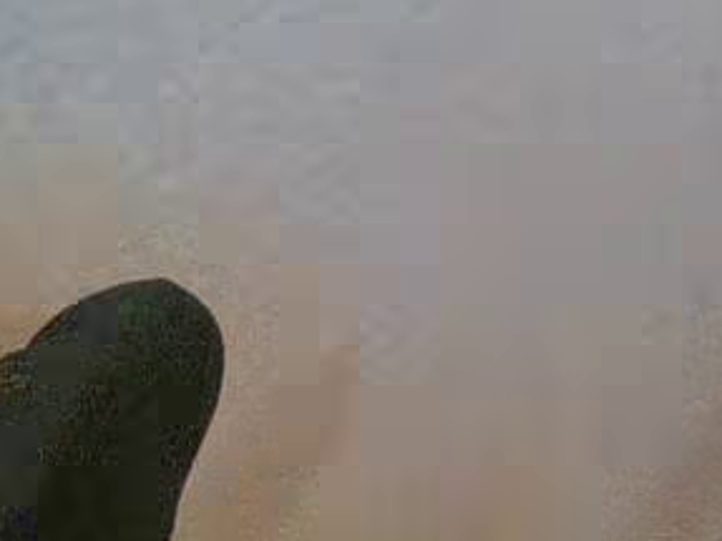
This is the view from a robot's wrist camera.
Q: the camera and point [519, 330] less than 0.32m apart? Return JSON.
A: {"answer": true}
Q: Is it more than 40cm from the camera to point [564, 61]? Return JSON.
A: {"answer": false}
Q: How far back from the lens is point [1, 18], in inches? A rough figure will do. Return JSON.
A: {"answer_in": 5}
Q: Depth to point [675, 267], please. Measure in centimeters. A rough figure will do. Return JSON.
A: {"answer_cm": 29}
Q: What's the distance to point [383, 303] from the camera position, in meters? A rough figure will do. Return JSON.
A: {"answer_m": 0.21}
